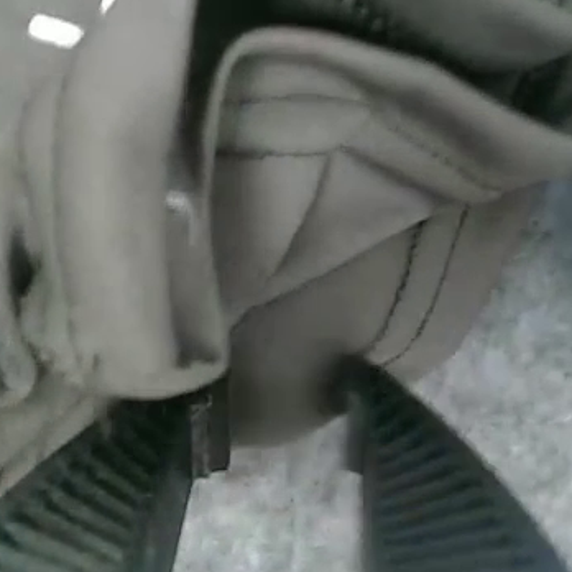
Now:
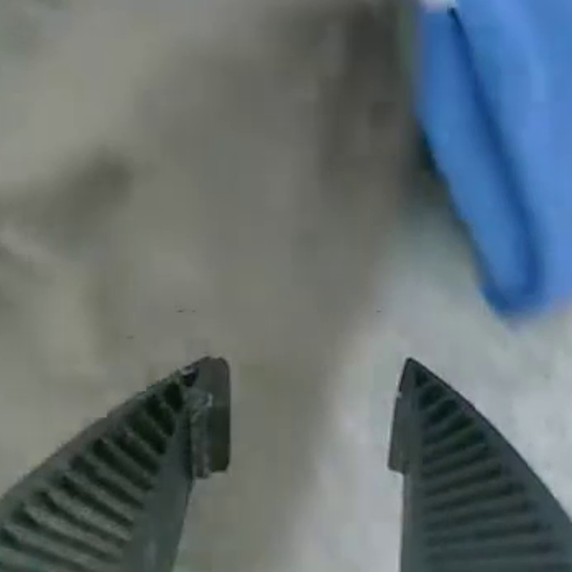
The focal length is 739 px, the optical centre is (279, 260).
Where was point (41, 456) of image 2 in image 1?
out of view
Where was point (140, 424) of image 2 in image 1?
on the gripper
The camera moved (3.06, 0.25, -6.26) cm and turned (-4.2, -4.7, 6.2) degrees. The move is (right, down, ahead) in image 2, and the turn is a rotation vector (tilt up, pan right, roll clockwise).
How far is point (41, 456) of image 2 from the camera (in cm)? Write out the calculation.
Same point in image 1: out of view, so can't triangulate
Depth: about 19.9 cm
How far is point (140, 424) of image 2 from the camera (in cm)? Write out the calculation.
Same point in image 1: it moves with the camera, so can't triangulate
Depth: about 11.3 cm
